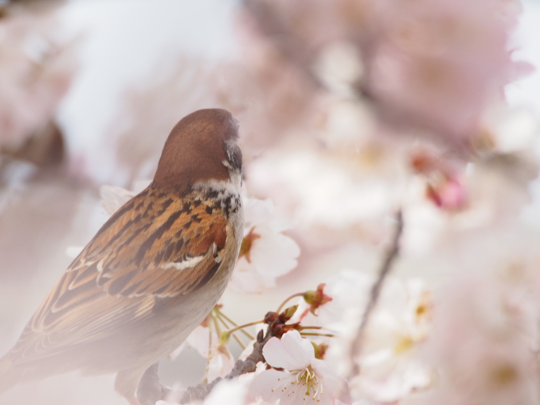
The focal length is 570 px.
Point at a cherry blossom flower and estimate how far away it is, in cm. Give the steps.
Position in the image: (381, 333)
Endpoints: (336, 274), (416, 388)
Apparent size = √((416 - 336)² + (388 - 274)²) = 139 px
Physical size ≈ 4.2 cm
Distance from the camera = focal length × physical size / apparent size = 570 × 4.2 / 139 = 17.2 cm
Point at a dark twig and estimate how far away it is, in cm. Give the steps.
Position in the image: (376, 293)
Endpoints: (349, 377), (402, 214)
Apparent size = √((402 - 349)² + (377 - 214)²) = 171 px
Physical size ≈ 5.3 cm
Distance from the camera = focal length × physical size / apparent size = 570 × 5.3 / 171 = 17.7 cm
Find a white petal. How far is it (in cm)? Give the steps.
Position in the image: (289, 351)
Endpoints: (263, 351), (314, 353)
Apparent size = √((314 - 263)² + (353 - 351)²) = 51 px
Physical size ≈ 1.3 cm
Distance from the camera = focal length × physical size / apparent size = 570 × 1.3 / 51 = 14.5 cm
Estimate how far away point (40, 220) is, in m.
0.178
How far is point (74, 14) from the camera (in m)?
0.181
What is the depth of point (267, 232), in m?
0.165
